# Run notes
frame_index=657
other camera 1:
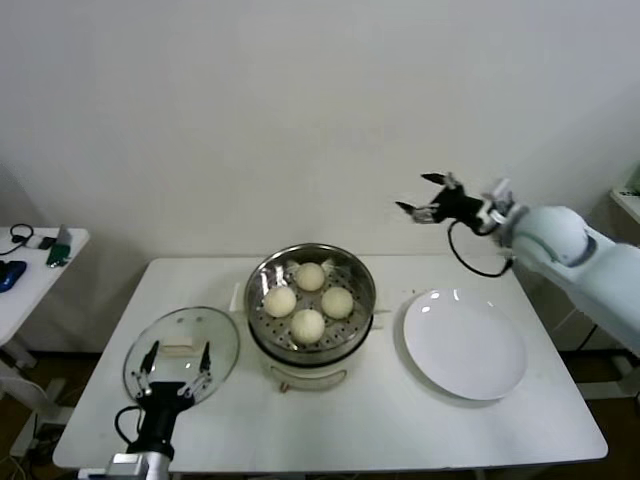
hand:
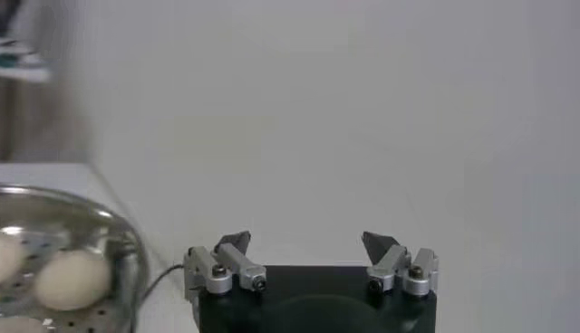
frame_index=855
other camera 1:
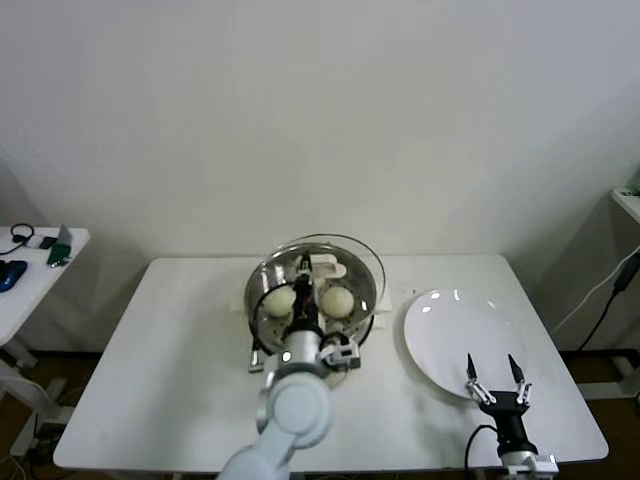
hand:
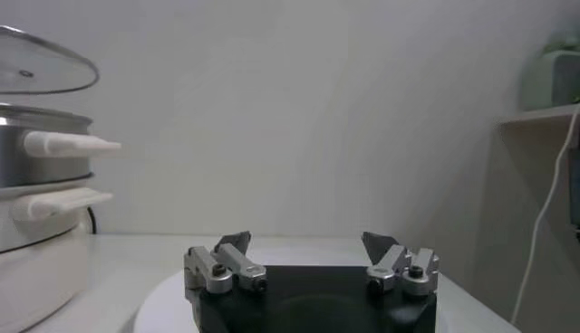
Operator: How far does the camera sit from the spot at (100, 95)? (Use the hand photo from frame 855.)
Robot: Depth: 60.6 centimetres.
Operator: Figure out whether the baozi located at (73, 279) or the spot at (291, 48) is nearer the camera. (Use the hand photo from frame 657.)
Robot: The nearer one is the baozi located at (73, 279).
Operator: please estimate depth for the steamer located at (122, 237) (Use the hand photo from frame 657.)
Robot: The camera is 39.2 centimetres from the steamer located at (122, 237).
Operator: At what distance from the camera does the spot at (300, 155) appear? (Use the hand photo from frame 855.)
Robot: About 64.3 centimetres from the camera.
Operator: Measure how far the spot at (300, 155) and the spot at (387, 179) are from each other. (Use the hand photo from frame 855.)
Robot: 20.3 centimetres
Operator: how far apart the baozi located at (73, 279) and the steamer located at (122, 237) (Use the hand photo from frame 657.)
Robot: 6.8 centimetres or so.
